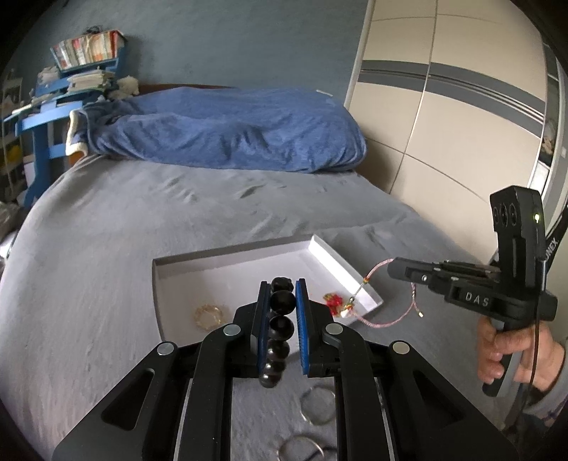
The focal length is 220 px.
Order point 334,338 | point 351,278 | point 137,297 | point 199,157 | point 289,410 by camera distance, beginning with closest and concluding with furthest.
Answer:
point 334,338 < point 289,410 < point 137,297 < point 351,278 < point 199,157

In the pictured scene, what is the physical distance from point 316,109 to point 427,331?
101.3 centimetres

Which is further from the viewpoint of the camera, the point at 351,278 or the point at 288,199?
the point at 288,199

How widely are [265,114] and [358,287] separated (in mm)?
898

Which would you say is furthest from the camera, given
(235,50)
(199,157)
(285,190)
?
(235,50)

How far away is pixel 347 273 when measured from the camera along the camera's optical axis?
35.5 centimetres

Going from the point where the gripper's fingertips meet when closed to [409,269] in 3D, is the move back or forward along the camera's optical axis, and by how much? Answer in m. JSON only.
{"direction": "forward", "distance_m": 0.049}

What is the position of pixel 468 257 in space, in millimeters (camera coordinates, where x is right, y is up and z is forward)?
(601, -76, 527)

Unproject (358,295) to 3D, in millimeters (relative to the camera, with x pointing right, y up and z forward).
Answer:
(121, -100, 336)

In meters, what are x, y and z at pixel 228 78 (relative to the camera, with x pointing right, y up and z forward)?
(-0.406, 1.127, 1.254)

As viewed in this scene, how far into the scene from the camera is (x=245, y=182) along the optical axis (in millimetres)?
695

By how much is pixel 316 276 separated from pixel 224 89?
43.27 inches

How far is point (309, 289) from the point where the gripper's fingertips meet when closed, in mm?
217

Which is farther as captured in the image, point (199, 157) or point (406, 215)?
point (199, 157)

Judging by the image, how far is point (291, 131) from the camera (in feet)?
2.991

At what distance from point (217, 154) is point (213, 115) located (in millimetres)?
242

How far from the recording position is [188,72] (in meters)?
1.113

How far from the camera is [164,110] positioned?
818 millimetres

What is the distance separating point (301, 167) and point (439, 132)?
3.217ft

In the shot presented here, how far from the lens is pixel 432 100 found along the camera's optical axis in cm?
99.2

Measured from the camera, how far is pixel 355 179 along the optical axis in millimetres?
969

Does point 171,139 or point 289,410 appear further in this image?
point 171,139

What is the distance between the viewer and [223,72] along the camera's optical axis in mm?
1212

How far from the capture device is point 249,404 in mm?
175

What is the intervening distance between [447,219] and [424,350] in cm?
116.4

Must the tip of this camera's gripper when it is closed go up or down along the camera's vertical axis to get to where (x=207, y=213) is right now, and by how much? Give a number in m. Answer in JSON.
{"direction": "up", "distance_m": 0.082}

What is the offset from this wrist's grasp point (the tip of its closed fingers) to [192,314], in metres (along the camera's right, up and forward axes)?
(-0.119, -0.069, 0.122)
